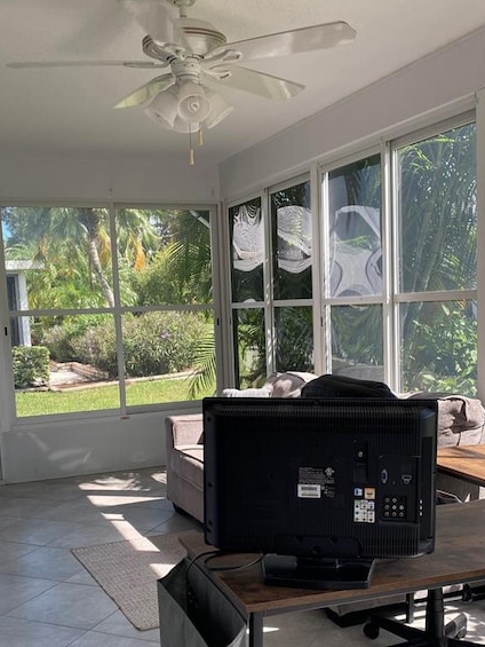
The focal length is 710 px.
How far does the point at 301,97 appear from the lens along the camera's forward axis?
15.6 feet

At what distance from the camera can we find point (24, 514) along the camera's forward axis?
4.98 m

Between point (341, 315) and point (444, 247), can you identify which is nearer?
point (444, 247)

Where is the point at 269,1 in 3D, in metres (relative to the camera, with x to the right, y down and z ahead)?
(0.12, -1.40, 3.22)

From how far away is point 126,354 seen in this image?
6.53 meters

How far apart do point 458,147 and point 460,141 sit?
0.03 m

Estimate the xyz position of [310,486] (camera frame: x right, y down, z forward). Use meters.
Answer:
(0.17, 0.40, 1.72)

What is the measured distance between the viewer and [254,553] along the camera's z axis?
1.87m

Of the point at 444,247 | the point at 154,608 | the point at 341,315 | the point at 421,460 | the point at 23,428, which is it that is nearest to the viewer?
the point at 421,460

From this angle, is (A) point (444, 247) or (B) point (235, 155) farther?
(B) point (235, 155)

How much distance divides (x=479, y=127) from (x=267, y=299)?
2.69 metres

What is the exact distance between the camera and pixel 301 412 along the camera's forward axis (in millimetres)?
1732

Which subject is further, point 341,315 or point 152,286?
point 152,286

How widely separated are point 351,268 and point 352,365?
0.68m

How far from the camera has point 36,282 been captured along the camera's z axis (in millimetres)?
6183

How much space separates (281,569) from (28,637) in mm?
1819

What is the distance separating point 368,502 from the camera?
1705mm

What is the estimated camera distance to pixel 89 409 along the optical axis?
6348 mm

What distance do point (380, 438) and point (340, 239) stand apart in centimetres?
351

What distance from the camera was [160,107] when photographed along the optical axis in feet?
10.5

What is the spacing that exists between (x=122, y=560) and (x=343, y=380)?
2.35 metres

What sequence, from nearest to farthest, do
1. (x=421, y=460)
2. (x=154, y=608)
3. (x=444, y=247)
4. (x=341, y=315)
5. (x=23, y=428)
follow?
(x=421, y=460), (x=154, y=608), (x=444, y=247), (x=341, y=315), (x=23, y=428)

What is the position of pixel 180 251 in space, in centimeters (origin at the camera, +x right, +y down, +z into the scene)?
(-59, -67, 675)
